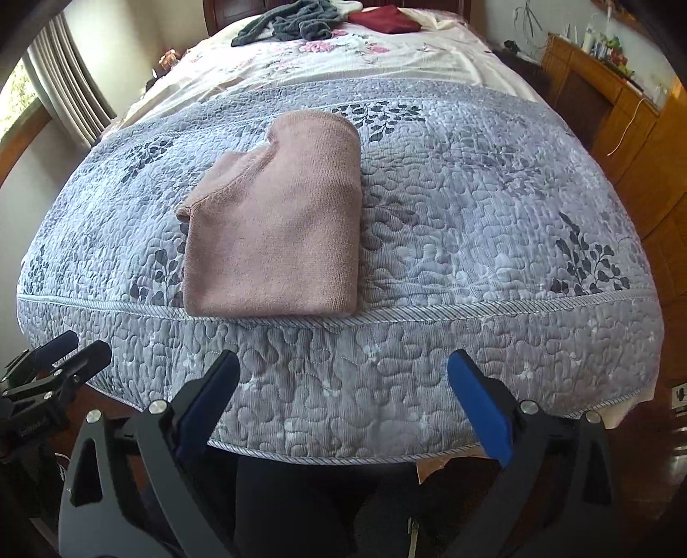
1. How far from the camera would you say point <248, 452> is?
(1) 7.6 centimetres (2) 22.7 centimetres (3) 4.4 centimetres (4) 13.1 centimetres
(2)
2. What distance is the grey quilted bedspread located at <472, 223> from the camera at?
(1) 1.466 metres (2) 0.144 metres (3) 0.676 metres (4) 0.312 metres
(4)
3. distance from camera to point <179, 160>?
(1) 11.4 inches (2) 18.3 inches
(2)
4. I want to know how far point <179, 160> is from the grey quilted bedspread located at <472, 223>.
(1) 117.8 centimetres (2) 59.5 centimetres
(2)
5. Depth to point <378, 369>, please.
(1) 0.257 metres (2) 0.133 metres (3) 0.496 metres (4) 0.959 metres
(1)
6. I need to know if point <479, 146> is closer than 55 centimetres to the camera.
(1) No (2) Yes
(2)
